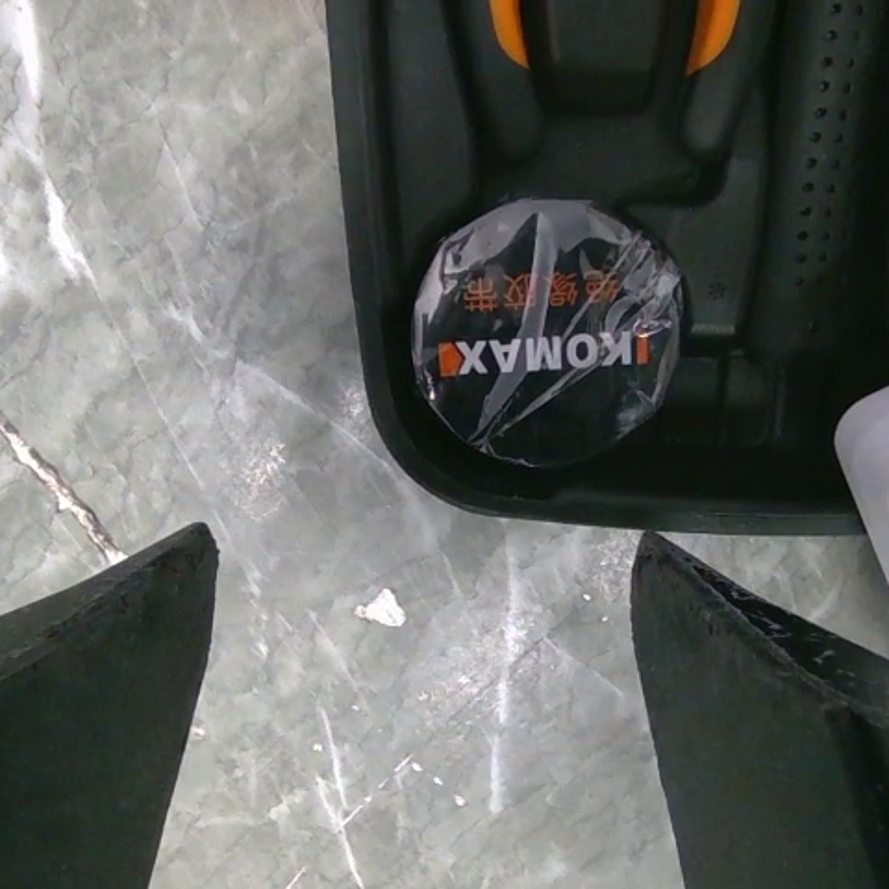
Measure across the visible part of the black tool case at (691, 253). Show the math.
Real size ~ 8.7 cm
Endpoints: (691, 78), (691, 530)
Size in the image = 530 - 78 = 452 px
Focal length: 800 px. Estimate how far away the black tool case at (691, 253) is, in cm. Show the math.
Depth = focal length * real size / size in the image = 800 * 8.7 / 452 = 15.4 cm
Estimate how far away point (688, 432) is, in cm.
17.6
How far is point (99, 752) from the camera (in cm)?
9.9
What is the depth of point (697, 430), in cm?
17.6
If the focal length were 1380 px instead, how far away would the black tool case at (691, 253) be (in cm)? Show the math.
Depth = focal length * real size / size in the image = 1380 * 8.7 / 452 = 26.6 cm
